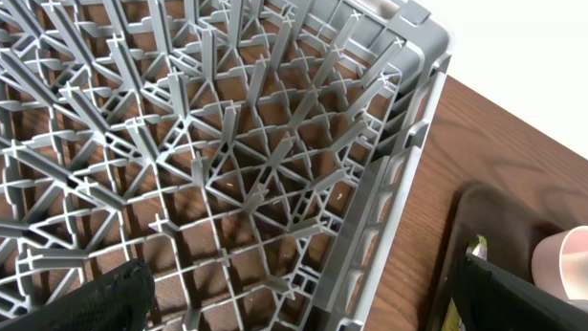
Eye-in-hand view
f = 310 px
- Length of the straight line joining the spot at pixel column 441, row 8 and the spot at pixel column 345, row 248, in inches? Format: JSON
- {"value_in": 12.3}
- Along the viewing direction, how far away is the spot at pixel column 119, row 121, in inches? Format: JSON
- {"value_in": 12.0}
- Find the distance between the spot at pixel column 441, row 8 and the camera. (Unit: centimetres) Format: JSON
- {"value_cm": 37.6}
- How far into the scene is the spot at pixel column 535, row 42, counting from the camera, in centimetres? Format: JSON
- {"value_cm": 36.4}
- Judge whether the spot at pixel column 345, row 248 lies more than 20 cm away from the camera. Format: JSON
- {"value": true}
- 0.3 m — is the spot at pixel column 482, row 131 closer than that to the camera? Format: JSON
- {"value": false}
